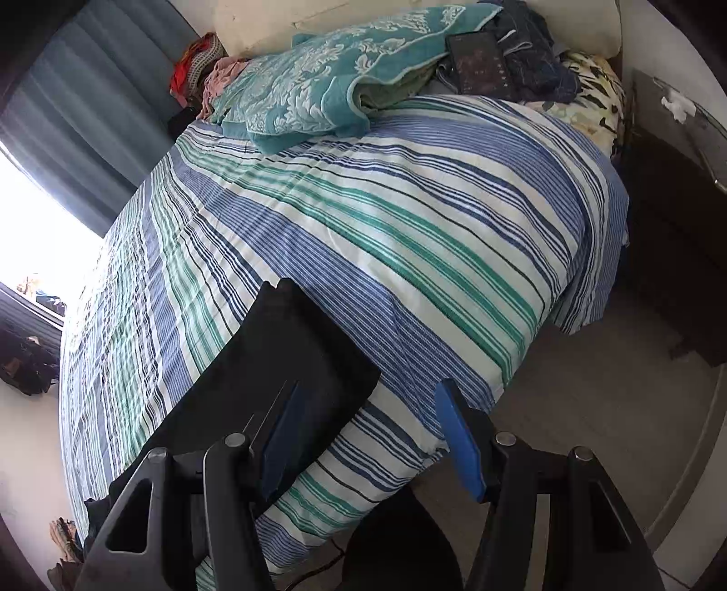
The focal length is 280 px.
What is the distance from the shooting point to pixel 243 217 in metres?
0.36

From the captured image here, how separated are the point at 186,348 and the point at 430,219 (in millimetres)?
303

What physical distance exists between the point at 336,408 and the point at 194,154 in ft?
3.25

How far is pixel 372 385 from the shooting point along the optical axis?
17.6 cm

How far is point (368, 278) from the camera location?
0.700 ft

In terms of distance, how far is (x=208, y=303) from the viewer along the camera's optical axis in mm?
302

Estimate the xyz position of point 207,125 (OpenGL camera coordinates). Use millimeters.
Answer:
(-632, 738, -783)

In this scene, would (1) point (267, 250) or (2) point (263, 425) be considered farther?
(1) point (267, 250)

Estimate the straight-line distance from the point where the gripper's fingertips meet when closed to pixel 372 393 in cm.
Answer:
5.7

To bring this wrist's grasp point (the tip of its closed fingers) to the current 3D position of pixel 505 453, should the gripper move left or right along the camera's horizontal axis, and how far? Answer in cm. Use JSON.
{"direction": "right", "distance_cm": 3.9}

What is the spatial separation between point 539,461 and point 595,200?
24.8 centimetres

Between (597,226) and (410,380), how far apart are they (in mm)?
234

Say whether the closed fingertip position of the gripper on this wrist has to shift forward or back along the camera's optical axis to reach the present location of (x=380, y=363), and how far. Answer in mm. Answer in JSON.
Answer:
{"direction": "forward", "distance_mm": 58}

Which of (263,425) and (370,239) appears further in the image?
(370,239)

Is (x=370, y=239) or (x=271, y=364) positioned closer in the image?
(x=271, y=364)

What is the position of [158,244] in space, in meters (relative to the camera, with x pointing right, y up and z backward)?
(-0.502, 0.162, -0.519)

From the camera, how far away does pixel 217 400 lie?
21.3cm

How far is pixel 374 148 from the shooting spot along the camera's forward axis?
11.32 inches

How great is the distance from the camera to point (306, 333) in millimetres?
198

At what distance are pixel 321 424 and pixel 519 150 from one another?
0.904ft

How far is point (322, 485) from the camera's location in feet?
0.57

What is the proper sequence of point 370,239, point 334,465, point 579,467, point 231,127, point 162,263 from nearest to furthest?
point 579,467
point 334,465
point 370,239
point 162,263
point 231,127

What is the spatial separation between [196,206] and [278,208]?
0.33 metres

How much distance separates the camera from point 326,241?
25.3 cm

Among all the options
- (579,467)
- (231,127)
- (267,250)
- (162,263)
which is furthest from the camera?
(231,127)

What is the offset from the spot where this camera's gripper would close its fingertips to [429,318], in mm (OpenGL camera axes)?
(41, 33, -57)

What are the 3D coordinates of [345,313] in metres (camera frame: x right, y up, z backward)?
(-0.017, -0.001, -0.213)
